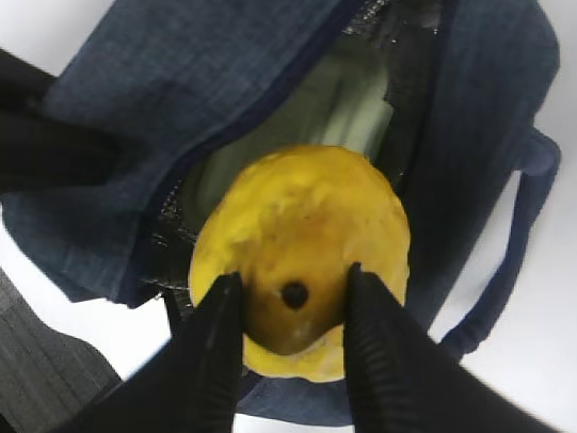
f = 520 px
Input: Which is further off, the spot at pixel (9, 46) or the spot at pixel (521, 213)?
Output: the spot at pixel (9, 46)
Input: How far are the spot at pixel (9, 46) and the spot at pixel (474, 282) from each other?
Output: around 416 millimetres
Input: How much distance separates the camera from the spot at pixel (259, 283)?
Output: around 118 millimetres
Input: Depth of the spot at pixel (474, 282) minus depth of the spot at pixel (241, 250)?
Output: around 195 millimetres
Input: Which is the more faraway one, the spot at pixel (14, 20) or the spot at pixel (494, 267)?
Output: the spot at pixel (14, 20)
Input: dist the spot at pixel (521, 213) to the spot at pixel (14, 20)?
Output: around 427 millimetres
